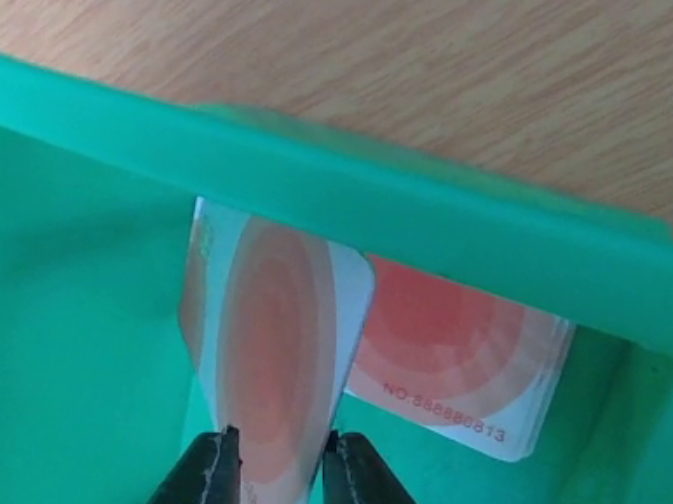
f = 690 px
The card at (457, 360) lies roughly 6.1 centimetres from the fingertips.
